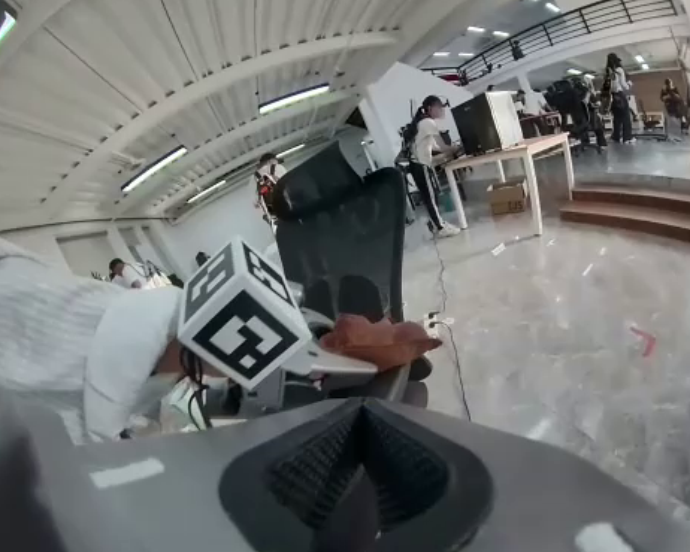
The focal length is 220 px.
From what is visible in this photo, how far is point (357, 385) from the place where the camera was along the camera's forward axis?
0.239m

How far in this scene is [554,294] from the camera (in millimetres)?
1006

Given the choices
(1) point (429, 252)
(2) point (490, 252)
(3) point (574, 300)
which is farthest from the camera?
(1) point (429, 252)

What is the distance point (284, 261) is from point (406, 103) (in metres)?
5.322

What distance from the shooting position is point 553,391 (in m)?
0.620

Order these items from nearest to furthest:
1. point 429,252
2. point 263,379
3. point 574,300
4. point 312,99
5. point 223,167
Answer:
point 263,379, point 574,300, point 429,252, point 312,99, point 223,167

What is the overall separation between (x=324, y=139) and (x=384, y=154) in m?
1.942

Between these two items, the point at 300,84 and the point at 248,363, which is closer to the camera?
the point at 248,363

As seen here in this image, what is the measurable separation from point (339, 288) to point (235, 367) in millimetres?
531

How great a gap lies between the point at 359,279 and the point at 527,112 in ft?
21.556

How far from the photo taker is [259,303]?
14.0 cm

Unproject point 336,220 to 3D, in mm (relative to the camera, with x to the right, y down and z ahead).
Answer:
(-26, -168, 670)

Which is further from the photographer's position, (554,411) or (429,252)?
(429,252)

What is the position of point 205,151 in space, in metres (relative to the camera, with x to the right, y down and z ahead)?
(-2.831, -2.494, 3.903)

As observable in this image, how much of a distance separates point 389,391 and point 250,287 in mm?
188

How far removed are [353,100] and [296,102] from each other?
4.476 feet

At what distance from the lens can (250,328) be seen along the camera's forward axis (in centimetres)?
14.2

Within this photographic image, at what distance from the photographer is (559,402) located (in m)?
0.574

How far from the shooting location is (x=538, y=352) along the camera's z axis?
79.9 cm

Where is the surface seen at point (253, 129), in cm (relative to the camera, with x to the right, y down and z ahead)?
(-190.1, -297.0, 403.1)

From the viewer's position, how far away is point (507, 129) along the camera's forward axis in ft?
4.786

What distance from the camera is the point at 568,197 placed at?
6.078ft

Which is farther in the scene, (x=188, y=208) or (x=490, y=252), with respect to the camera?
(x=188, y=208)
